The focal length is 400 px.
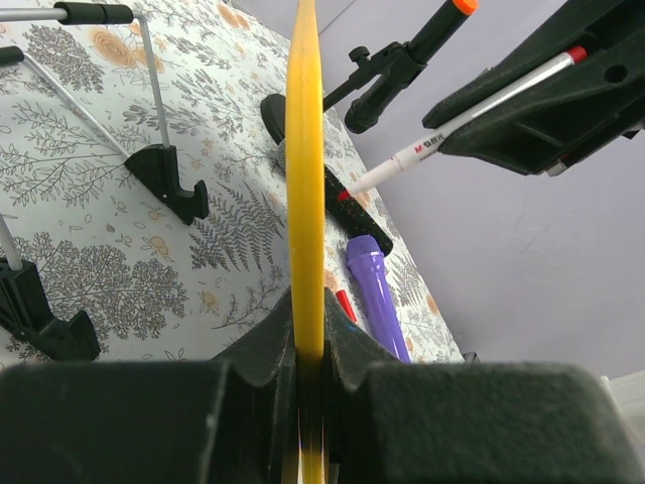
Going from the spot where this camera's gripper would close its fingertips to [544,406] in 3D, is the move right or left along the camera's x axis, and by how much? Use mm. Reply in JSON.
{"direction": "right", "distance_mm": 20}

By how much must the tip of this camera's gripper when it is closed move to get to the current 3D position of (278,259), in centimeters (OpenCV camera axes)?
(-3.7, -0.3, 27.1)

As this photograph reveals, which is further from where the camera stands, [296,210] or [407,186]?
[407,186]

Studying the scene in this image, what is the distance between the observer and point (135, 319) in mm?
263

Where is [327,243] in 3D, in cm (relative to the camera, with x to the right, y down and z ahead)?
(1.6, -0.3, 51.9)

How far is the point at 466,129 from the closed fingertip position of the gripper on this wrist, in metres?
0.11

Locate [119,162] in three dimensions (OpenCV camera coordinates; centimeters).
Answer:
(-15.4, -6.5, 31.0)

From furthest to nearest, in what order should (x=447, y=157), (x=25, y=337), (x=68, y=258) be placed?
(x=447, y=157) > (x=68, y=258) > (x=25, y=337)

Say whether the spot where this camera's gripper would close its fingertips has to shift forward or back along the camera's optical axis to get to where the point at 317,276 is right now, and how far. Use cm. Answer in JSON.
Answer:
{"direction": "back", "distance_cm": 7.3}

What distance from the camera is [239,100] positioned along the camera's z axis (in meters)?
0.51

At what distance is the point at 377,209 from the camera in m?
0.74

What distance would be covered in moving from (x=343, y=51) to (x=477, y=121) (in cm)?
73.8

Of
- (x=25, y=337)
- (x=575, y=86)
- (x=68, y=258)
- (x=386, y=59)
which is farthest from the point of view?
(x=386, y=59)

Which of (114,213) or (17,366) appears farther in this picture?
(114,213)

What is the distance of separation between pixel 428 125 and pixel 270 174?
1.028 ft

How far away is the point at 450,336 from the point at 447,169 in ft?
1.04

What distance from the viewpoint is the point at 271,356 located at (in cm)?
8.4

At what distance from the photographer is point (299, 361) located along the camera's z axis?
0.286 feet

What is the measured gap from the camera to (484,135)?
188 millimetres

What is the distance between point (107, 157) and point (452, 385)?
0.33 metres

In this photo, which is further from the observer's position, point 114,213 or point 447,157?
point 447,157

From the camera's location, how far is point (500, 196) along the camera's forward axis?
2.360ft

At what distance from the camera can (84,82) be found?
318 millimetres

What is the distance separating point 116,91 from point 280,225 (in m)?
0.21

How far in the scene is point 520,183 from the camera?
0.70 meters

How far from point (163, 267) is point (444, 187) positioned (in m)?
0.61

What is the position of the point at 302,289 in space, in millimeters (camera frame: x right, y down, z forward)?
(-2, 9, 77)
